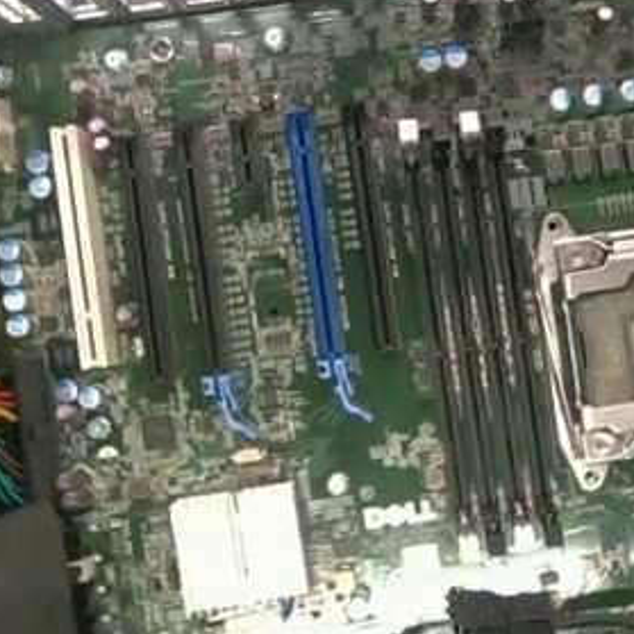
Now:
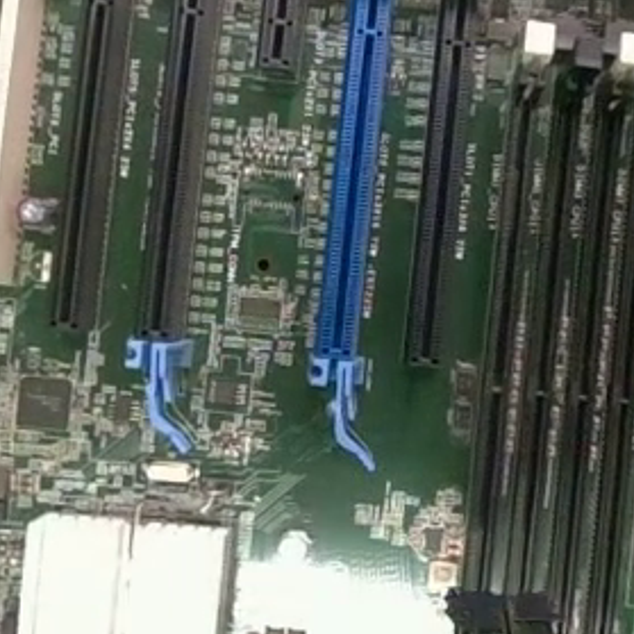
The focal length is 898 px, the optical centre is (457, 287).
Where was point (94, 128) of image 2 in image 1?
[147, 252]
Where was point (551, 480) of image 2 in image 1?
[488, 403]
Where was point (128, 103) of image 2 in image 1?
[163, 231]
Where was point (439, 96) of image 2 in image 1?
[356, 178]
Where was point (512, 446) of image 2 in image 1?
[459, 387]
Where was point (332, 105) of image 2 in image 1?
[291, 200]
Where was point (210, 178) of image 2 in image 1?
[226, 265]
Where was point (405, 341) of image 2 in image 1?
[373, 338]
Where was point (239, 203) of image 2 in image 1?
[248, 276]
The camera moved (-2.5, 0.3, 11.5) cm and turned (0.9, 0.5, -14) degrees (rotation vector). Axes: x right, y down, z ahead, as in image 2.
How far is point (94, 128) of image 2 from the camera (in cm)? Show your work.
Match in image 1: (147, 252)
Lens distortion: small
Without the rotation = (147, 252) rotated by (-0.9, -0.5, 14) degrees = (155, 191)
Shift in y = 191 - 128 = 63 px
Pixels from centre = 191 - 287 = -96 px
Depth = (focal length * move down - pixels from centre * move ahead) / shift = (898 * 0.3 - (-96) * 11.5) / 63 = (269.4 - (-1104)) / 63 = 1373.4 / 63 = 21.8 cm
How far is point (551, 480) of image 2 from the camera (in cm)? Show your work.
Match in image 1: (488, 403)
Lens distortion: small
Without the rotation = (488, 403) rotated by (-0.9, -0.5, 14) degrees = (450, 420)
Shift in x = 450 - 551 = -101 px
Pixels from centre = 450 - 457 = -7 px
Depth = (focal length * move right - pixels from centre * move ahead) / shift = (898 * (-2.5) - (-7) * 11.5) / (-101) = (-2245 - (-80.5)) / (-101) = -2164.5 / (-101) = 21.4 cm
